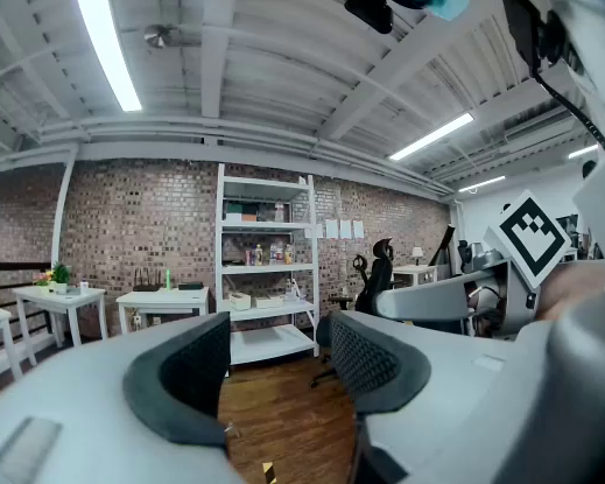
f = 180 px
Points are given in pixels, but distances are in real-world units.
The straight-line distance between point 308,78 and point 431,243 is 15 ft.
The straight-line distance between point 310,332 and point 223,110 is 10 ft.
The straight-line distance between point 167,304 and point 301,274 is 5 ft.
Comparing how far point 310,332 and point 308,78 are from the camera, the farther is point 310,332.
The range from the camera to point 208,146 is 6 ft.
